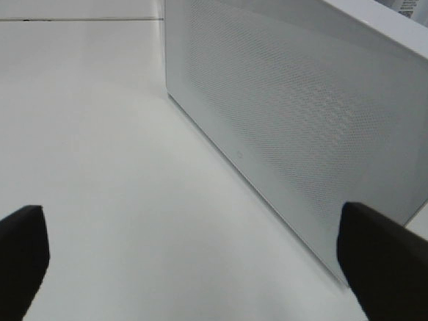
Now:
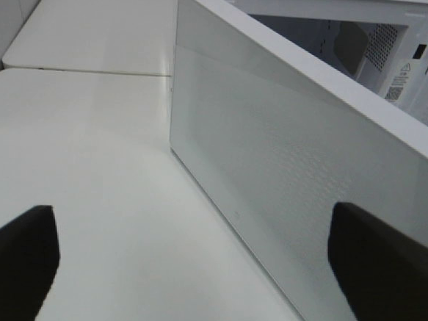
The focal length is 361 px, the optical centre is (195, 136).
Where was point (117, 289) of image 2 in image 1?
[123, 235]
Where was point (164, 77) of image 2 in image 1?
[156, 20]
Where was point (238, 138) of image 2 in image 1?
[237, 74]
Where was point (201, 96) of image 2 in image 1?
[195, 32]
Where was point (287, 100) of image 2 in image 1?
[287, 23]
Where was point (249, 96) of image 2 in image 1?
[246, 25]
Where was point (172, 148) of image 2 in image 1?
[169, 94]
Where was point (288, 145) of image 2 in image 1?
[290, 75]
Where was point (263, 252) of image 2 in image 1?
[268, 190]
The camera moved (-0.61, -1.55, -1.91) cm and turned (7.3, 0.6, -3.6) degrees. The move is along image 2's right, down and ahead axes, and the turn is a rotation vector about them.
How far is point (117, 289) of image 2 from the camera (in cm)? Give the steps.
In image 1: (123, 235)
Lens distortion: small
Without the rotation = (123, 235) rotated by (-7.3, -0.6, 3.6) degrees = (108, 282)
Shift in x = 108 - 117 = -9 px, too small to triangulate
Depth: about 39.7 cm
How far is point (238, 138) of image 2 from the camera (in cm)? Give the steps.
In image 1: (237, 74)
Lens distortion: small
Without the rotation = (237, 74) rotated by (-7.3, -0.6, 3.6) degrees = (235, 123)
Shift in y = 123 - 138 = -15 px
Pixels from centre = 123 - 136 = -13 px
Depth = (focal length * move down - pixels from centre * move ahead) / shift = (361 * (-1.55) - (-13) * (-1.91)) / (-15) = (-559.55 - 24.83) / (-15) = -584.38 / (-15) = 39.0 cm
